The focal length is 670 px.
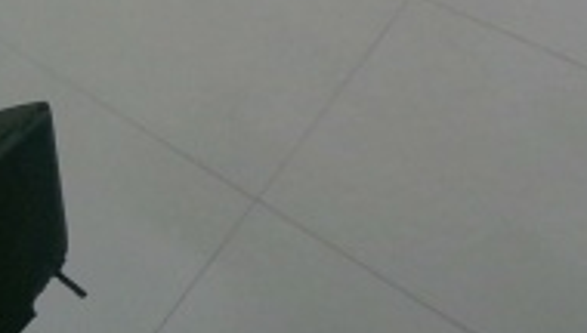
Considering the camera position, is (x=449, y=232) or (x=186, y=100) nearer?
(x=449, y=232)

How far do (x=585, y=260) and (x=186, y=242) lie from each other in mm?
114

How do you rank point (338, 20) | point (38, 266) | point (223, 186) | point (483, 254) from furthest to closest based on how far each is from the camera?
point (338, 20) > point (223, 186) > point (483, 254) > point (38, 266)

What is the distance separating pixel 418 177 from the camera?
20.3 cm

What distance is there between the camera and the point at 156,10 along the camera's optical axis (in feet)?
0.806

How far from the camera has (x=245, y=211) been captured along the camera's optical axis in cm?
20.7

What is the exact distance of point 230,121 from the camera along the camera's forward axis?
22.1 cm

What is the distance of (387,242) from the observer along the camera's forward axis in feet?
0.643

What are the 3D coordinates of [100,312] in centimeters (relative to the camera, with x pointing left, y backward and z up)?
(5.4, -20.0, -4.1)

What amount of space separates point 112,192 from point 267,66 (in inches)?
2.55

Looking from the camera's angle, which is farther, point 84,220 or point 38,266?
point 84,220

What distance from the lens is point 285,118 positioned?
218mm

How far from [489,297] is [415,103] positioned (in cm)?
6.5

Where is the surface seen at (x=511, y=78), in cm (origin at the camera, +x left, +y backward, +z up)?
(-7.1, -21.3, 2.9)

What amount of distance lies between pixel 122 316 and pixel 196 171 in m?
0.047

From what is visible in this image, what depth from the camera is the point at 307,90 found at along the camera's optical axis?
222 millimetres

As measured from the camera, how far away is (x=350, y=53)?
22.6cm

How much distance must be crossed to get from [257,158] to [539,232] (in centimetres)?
8.7

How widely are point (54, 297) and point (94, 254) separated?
0.016 m

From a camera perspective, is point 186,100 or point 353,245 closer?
point 353,245

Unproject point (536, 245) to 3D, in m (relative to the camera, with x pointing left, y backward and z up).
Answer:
(-0.069, -0.189, -0.022)

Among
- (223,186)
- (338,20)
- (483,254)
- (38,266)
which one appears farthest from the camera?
(338,20)

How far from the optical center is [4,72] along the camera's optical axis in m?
0.243
